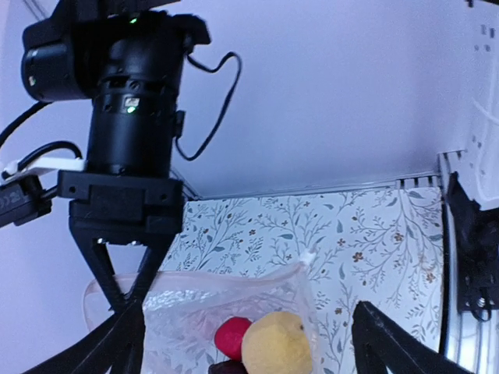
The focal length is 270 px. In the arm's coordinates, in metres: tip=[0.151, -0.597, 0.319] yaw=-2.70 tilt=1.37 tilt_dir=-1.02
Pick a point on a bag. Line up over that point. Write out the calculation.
Bag: at (188, 304)
Spot straight below the gripper: below the image
Gap right in the image ≈ -0.076 m
Gap up in the image ≈ 0.041 m
Image right, in the arm's axes = (cos(yaw), sin(yaw)) = (cos(-2.70), sin(-2.70)) = (-0.904, -0.427)
Image up, in the arm's axes = (-sin(yaw), cos(yaw)) = (0.427, -0.904)
Move = gap right × image right + gap up × image up = -0.076 × (-0.904, -0.427) + 0.041 × (0.427, -0.904) = (0.086, -0.005) m
New position = tip + move = (0.151, -0.597) + (0.086, -0.005) = (0.237, -0.602) m
Distance to move = √(0.086² + (-0.005)²) = 0.086 m
Already lined up (within 0.02 m)? 0.086 ≥ 0.02, so no
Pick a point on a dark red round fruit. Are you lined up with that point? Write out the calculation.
Dark red round fruit: at (232, 338)
Spot straight below the gripper: below the image
Gap right in the image ≈ -0.149 m
Gap up in the image ≈ 0.080 m
Image right, in the arm's axes = (cos(yaw), sin(yaw)) = (cos(-2.70), sin(-2.70)) = (-0.904, -0.427)
Image up, in the arm's axes = (-sin(yaw), cos(yaw)) = (0.427, -0.904)
Move = gap right × image right + gap up × image up = -0.149 × (-0.904, -0.427) + 0.080 × (0.427, -0.904) = (0.169, -0.009) m
New position = tip + move = (0.151, -0.597) + (0.169, -0.009) = (0.320, -0.606) m
Distance to move = √(0.169² + (-0.009)²) = 0.169 m
Lined up (within 0.02 m)? 0.169 ≥ 0.02, so no
